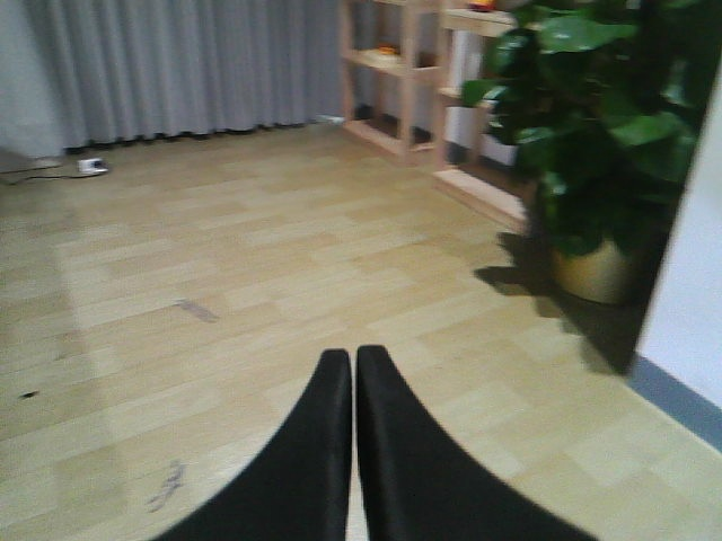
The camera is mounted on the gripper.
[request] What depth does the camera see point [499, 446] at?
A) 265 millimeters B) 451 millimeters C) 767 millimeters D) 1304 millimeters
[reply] D) 1304 millimeters
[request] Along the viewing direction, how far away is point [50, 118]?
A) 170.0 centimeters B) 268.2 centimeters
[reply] B) 268.2 centimeters
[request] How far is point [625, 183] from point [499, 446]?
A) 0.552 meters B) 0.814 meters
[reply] B) 0.814 meters
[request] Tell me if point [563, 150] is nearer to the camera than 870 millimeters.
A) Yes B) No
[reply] B) No
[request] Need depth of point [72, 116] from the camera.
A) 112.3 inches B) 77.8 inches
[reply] A) 112.3 inches
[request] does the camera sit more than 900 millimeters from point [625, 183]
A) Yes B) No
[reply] A) Yes
